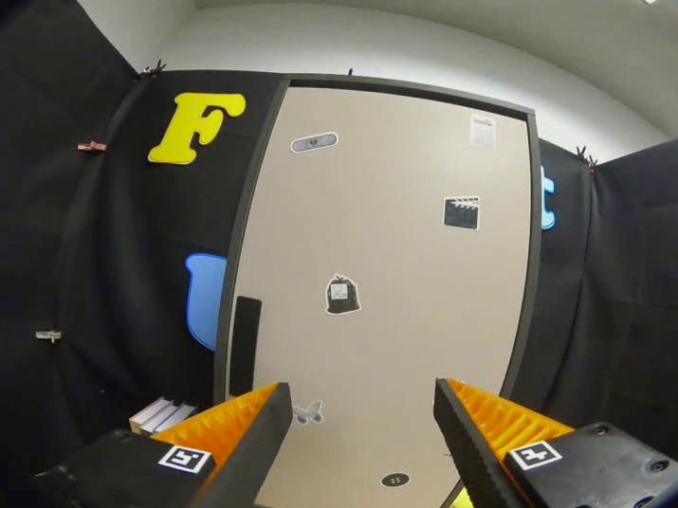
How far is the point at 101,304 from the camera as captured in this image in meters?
0.70

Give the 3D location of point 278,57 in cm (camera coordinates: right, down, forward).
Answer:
(-24.3, -82.9, 91.6)

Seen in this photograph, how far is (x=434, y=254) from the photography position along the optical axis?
0.26 m

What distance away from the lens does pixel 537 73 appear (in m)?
0.95

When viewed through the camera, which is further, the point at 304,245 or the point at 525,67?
the point at 525,67

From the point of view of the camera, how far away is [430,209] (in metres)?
0.26

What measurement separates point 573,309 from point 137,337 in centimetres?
136.3

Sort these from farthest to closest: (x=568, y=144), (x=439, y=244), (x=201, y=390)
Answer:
(x=568, y=144)
(x=201, y=390)
(x=439, y=244)

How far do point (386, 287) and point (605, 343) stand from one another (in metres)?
0.92

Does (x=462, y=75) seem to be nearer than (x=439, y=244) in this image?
No

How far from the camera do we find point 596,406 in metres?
0.59

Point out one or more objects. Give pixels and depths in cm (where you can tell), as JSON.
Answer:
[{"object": "black vertical handle", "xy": [245, 344]}, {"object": "shoe cabinet", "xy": [393, 211], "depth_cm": 26.7}]

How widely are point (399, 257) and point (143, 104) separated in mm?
1081

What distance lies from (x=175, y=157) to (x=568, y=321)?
1.39m

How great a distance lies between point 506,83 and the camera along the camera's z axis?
0.96m

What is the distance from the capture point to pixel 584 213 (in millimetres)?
836

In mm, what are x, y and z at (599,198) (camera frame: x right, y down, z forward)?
(915, -228, 798)

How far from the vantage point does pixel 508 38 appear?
95.7 cm
